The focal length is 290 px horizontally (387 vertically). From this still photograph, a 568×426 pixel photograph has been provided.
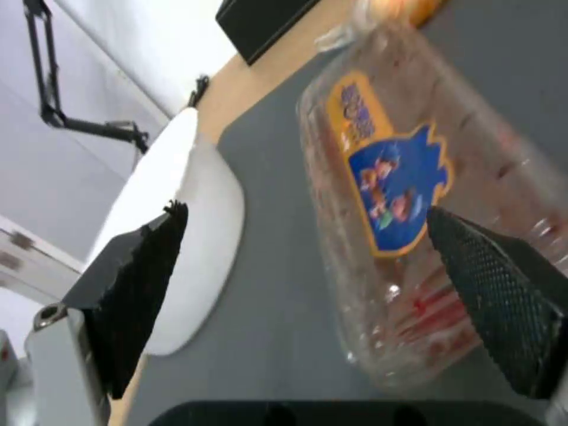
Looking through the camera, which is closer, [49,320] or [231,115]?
[49,320]

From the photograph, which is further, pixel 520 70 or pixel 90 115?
pixel 90 115

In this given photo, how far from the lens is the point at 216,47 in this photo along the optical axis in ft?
2.416

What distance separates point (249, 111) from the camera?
479 millimetres

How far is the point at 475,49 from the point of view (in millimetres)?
214

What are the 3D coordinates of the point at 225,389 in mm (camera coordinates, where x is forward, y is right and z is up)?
(243, -50, -114)

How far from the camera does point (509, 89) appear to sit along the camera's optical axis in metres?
0.182

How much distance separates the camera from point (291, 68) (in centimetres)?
43.7

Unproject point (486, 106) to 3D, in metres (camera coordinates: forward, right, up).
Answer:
(0.188, 0.132, 0.051)

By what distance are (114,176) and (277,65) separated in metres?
0.926

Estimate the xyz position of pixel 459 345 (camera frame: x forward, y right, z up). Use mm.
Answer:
(141, 86, -50)

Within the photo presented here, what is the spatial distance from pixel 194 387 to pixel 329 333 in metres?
0.151

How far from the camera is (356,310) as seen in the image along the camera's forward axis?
18.9 centimetres

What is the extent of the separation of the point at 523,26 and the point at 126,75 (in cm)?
91.5

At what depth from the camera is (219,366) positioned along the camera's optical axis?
0.260 metres

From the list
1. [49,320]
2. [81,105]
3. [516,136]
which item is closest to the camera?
[49,320]

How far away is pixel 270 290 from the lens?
10.09 inches

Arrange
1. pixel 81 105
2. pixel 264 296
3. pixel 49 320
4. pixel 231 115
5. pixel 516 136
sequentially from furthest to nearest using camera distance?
pixel 81 105 > pixel 231 115 > pixel 264 296 > pixel 516 136 > pixel 49 320

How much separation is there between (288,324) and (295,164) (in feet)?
0.454

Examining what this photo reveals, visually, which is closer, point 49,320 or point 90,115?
point 49,320

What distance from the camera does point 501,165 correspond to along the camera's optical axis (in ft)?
0.541

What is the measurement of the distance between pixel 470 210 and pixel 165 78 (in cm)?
86.2
